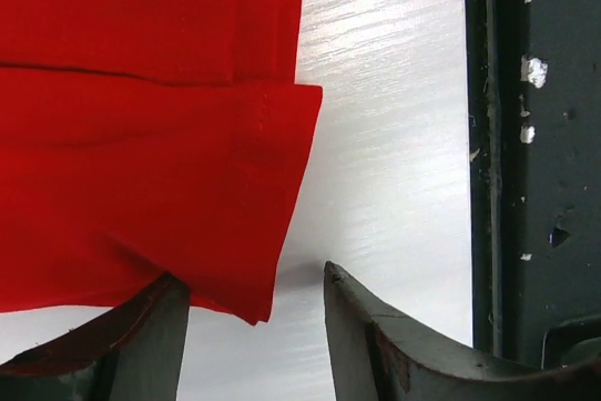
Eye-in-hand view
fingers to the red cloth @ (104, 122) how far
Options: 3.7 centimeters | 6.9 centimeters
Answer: 6.9 centimeters
